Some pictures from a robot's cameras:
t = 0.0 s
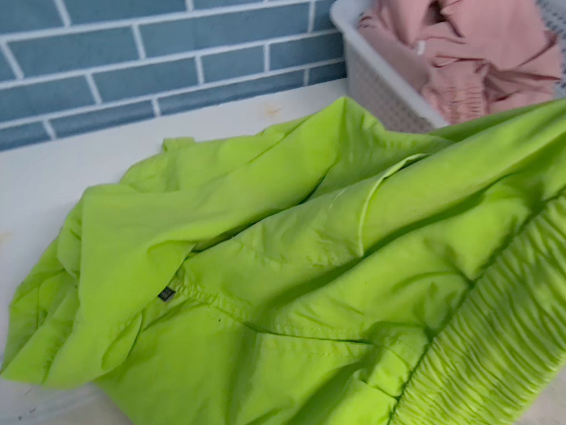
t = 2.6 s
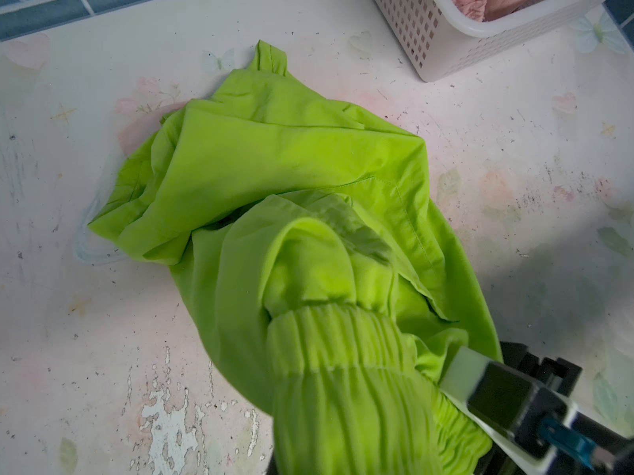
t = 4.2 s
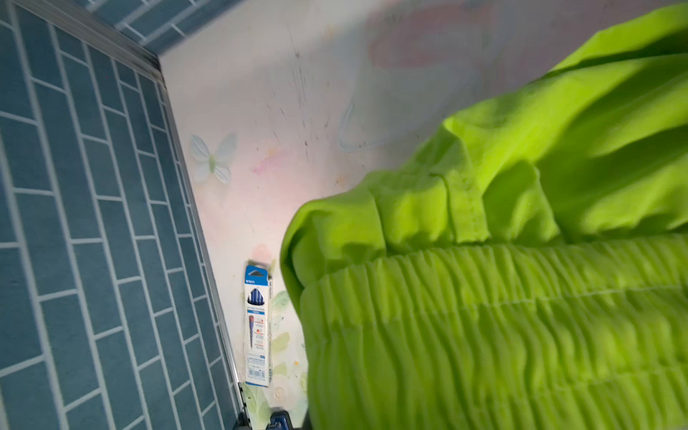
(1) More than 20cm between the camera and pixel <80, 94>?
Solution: Yes
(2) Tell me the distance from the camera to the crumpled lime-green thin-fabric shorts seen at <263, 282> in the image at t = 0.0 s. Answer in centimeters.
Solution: 22.2cm
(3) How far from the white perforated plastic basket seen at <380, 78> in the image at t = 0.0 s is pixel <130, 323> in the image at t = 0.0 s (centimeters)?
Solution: 34.5cm
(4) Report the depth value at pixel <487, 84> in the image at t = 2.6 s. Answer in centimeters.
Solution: 40.3cm
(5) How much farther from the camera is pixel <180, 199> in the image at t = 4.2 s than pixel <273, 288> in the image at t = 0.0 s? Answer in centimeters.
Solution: 30.3cm
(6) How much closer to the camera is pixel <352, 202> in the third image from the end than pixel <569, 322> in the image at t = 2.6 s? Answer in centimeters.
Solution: 15.4cm
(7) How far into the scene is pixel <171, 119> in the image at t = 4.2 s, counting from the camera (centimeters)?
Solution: 51.2cm
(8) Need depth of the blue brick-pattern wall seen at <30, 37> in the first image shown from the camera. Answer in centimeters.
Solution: 44.3cm
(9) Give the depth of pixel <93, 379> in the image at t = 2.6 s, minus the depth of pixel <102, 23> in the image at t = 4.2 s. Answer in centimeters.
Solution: -16.3cm
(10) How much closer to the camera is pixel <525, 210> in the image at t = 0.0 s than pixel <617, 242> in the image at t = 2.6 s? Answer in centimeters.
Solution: 23.7cm
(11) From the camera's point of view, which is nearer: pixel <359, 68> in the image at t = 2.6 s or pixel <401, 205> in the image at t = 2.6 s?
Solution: Pixel <401, 205> in the image at t = 2.6 s
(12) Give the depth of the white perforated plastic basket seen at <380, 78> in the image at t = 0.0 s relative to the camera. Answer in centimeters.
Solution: 43.9cm
